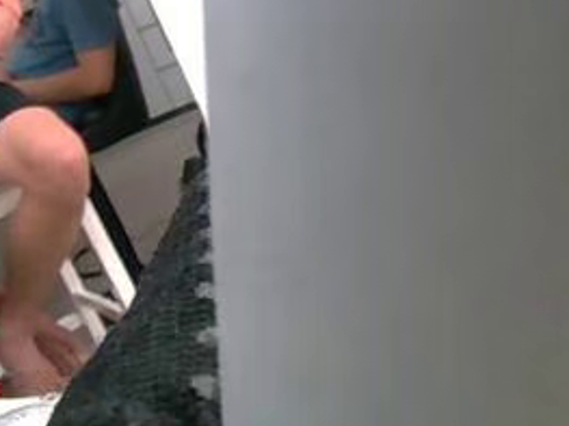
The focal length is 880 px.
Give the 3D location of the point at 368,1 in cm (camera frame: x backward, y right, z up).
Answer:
(-4.5, 0.4, 1.1)

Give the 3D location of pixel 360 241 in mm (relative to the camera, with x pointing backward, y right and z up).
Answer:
(-51, 5, -2)

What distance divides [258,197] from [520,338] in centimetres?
1.8

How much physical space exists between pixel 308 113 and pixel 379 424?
2.1 centimetres

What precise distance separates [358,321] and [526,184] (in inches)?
0.55

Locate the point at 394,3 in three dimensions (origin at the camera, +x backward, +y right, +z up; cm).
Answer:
(-4.4, 0.6, 1.1)

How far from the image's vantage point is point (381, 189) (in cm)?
4.9

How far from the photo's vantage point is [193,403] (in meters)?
0.07

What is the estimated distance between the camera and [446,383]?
0.176ft

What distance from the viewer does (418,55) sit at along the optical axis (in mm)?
45

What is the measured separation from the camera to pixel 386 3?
45 millimetres

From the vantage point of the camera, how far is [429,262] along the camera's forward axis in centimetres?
5.0

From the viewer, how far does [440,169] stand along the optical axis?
48 millimetres

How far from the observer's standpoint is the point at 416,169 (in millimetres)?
48

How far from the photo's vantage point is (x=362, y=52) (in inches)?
1.82
